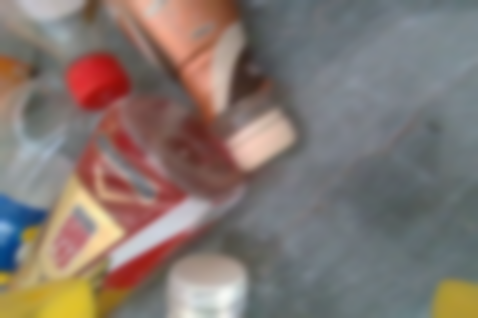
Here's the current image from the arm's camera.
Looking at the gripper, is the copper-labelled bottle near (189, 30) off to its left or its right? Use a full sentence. For alignment with the copper-labelled bottle near (189, 30), the direction of travel is left.
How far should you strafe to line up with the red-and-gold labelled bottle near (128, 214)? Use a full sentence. Measured sideways from the fingers, the position of the red-and-gold labelled bottle near (128, 214) is 5.8 cm to the left.
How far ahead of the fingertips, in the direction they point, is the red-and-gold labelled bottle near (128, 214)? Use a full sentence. Along where the gripper points, the separation between its tips and the red-and-gold labelled bottle near (128, 214) is 5.3 cm.
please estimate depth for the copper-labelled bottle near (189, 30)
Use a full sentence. The copper-labelled bottle near (189, 30) lies at roughly 14.5 cm from the camera.
